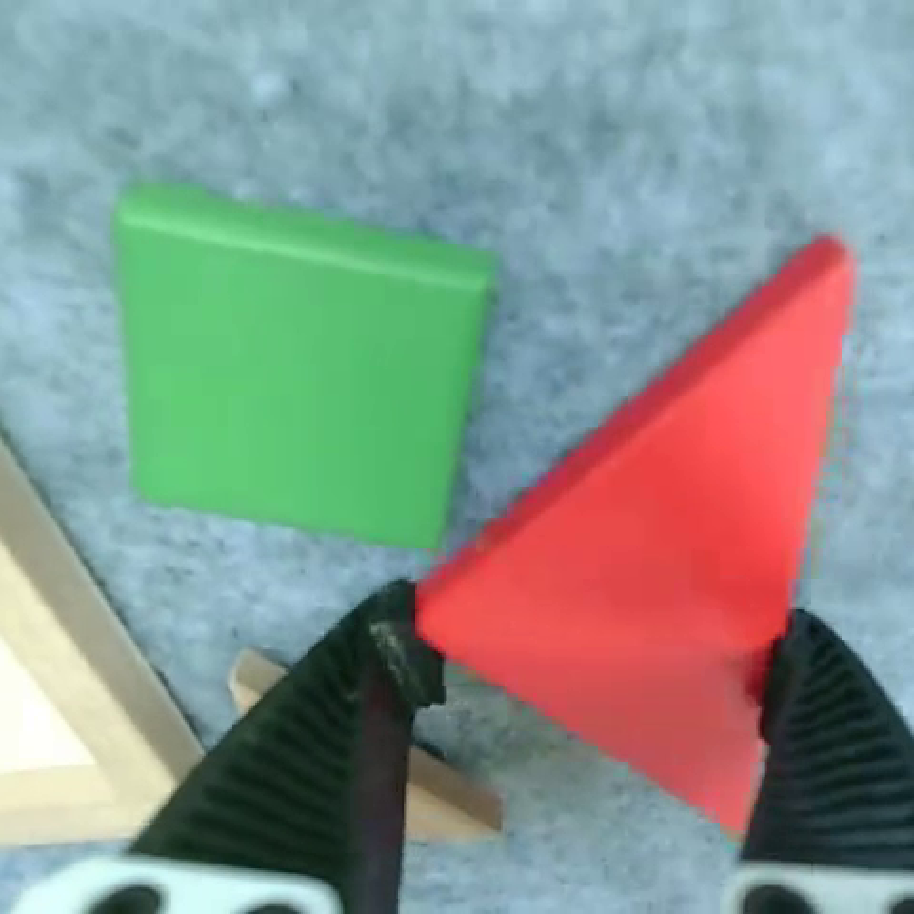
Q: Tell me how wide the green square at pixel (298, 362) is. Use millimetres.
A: Best guess: 34 millimetres.
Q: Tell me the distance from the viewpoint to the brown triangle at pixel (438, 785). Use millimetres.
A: Roughly 130 millimetres from the viewpoint.
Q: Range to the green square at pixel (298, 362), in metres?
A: The depth is 0.086 metres.
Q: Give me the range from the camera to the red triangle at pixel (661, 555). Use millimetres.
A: Maybe 100 millimetres.
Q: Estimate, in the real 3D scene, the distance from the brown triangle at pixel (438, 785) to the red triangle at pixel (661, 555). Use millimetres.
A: Best guess: 57 millimetres.
